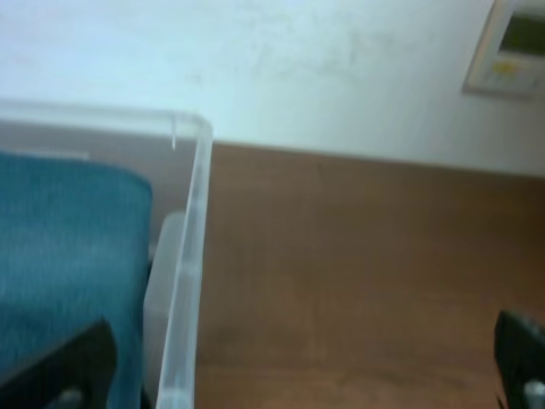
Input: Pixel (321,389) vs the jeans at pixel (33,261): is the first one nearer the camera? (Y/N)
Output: N
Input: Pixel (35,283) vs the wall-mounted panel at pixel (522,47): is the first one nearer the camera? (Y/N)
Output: Y
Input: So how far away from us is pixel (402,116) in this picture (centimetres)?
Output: Looks like 58.9 cm.
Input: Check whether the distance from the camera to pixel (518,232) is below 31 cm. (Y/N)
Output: N
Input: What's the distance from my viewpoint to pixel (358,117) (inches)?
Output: 23.4 in, roughly.
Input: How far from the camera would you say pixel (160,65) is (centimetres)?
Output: I'd say 55.6 cm.
